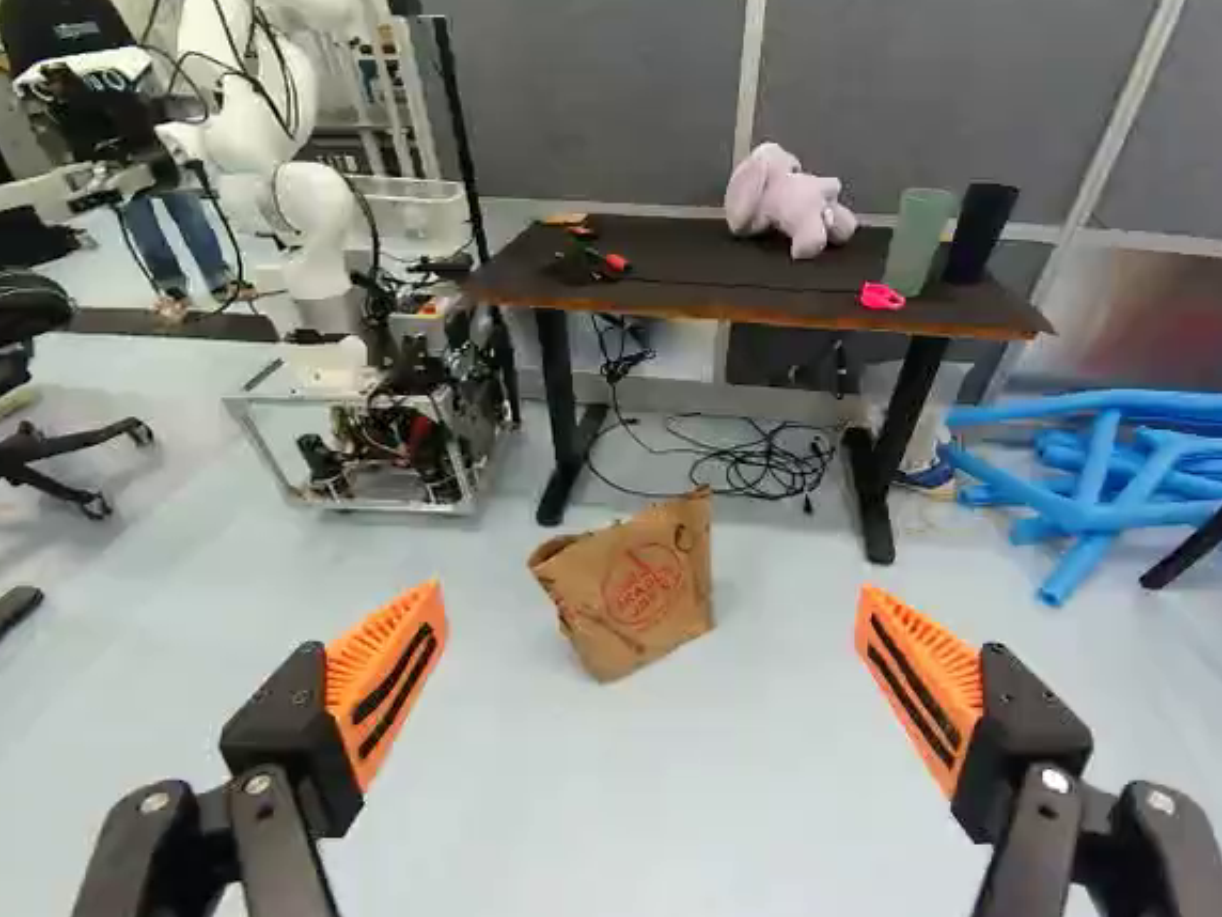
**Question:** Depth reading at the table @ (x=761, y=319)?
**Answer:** 942 mm

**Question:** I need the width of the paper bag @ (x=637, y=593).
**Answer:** 333 mm

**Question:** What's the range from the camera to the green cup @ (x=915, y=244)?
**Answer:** 905 mm

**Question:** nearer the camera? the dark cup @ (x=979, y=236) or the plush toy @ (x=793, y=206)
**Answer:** the dark cup

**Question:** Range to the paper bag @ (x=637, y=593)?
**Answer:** 1034 mm

